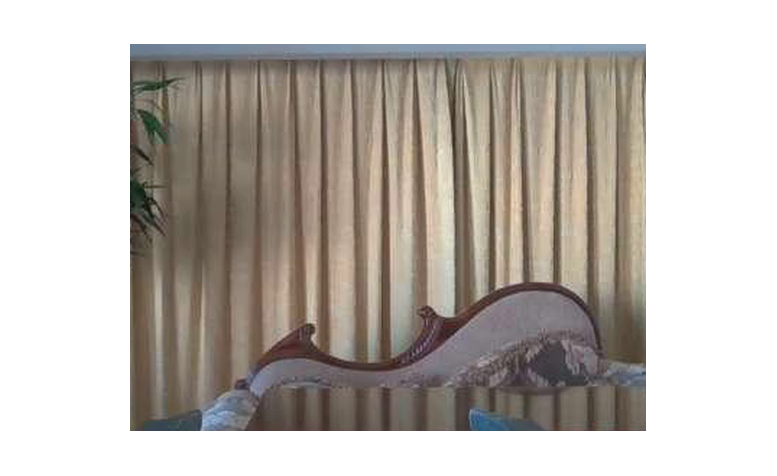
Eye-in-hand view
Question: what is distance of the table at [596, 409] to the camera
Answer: 1.25 m

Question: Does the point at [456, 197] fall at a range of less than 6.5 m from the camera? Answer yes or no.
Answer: yes

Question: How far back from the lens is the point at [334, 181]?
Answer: 3.24 m

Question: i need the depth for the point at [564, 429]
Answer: 1.09 m

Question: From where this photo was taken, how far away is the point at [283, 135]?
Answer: 3.23 m

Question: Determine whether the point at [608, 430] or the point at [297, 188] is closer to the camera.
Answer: the point at [608, 430]

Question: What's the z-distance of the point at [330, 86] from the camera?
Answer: 3.28 m

